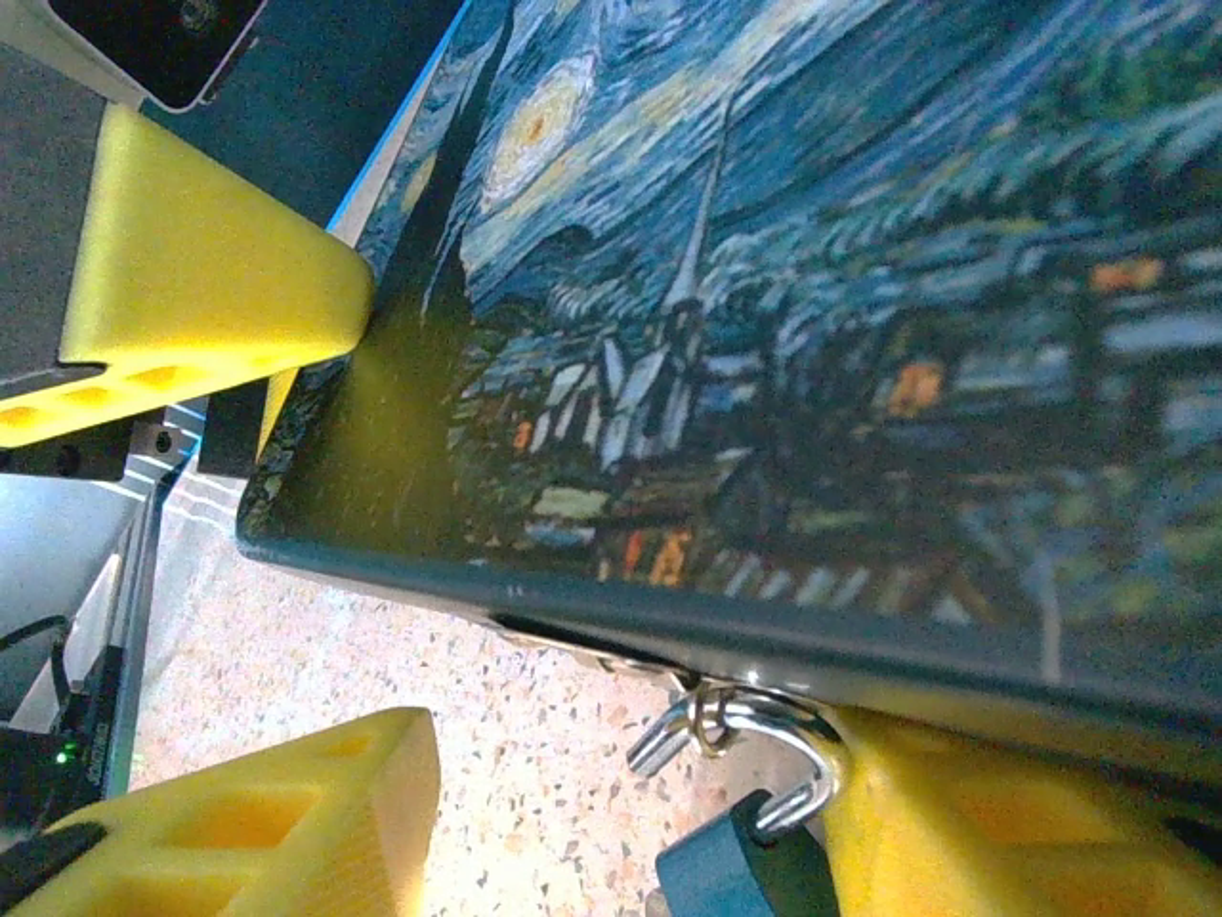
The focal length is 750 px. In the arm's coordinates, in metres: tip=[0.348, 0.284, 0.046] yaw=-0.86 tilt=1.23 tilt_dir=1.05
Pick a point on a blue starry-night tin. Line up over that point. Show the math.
Blue starry-night tin: at (802, 287)
Going straight down, the gripper lands at: (788, 794)
Offset right in the image ≈ 0.052 m
Offset up in the image ≈ 0.010 m
Image right, in the arm's axes = (cos(yaw), sin(yaw)) = (cos(-0.86), sin(-0.86)) = (0.652, -0.758)
Image up, in the arm's axes = (-sin(yaw), cos(yaw)) = (0.758, 0.652)
Move = offset right * image right + offset up * image up = 0.052 * (0.652, -0.758) + 0.010 * (0.758, 0.652) = (0.041, -0.033) m
Goal = tip + move = (0.348, 0.284) + (0.041, -0.033) = (0.389, 0.251) m
Distance to move = sqrt(0.041^2 + (-0.033)^2) = 0.053 m
Lined up before moving (within 0.02 m)? 0.053 >= 0.02, so no
